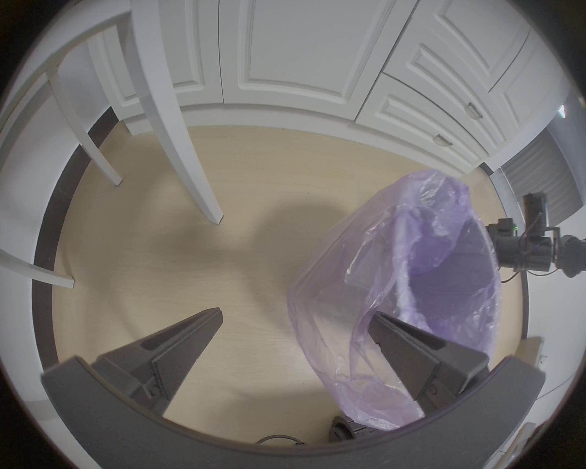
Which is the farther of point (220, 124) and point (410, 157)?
point (410, 157)

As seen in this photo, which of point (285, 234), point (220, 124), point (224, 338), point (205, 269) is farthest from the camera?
point (220, 124)

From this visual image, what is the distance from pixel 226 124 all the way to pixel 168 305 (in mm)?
537

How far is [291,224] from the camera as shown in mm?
357

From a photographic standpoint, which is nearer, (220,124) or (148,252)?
(148,252)

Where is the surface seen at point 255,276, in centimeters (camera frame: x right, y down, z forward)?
(-7.5, 8.2, 30.4)

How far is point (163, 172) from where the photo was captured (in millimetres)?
342

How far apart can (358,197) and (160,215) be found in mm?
518

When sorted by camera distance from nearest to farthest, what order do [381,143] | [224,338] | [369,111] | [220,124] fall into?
[224,338] < [369,111] < [220,124] < [381,143]

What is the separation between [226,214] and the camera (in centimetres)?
33.6

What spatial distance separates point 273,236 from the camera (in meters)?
0.339

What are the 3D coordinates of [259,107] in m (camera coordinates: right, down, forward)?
(-0.101, -0.381, 0.390)

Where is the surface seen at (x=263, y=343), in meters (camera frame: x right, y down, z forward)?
(-0.056, 0.207, 0.261)

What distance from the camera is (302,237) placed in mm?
350

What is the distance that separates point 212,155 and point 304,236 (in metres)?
0.339

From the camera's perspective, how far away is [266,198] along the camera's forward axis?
368mm

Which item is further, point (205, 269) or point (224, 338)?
point (205, 269)

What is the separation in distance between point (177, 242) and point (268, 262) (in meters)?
0.205

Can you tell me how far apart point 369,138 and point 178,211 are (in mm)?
656

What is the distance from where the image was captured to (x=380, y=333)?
2.92 inches

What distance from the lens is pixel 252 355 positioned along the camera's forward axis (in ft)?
0.820

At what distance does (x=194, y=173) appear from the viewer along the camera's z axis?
7.20 inches

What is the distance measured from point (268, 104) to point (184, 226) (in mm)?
408
